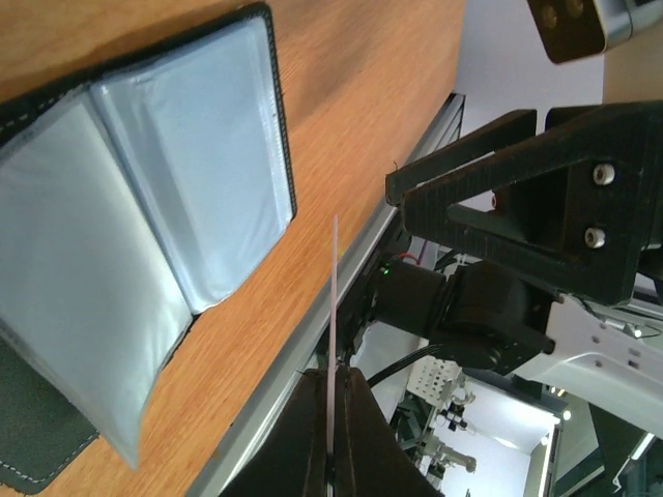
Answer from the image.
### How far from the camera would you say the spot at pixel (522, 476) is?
Roughly 317.3cm.

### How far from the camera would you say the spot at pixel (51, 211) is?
Roughly 9.8cm.

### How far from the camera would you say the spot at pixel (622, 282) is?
Roughly 13.2cm.

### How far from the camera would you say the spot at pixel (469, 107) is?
Roughly 56.1cm.

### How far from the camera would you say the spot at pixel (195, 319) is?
Roughly 17.2cm.

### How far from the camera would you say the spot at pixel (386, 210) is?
Roughly 38.6cm.

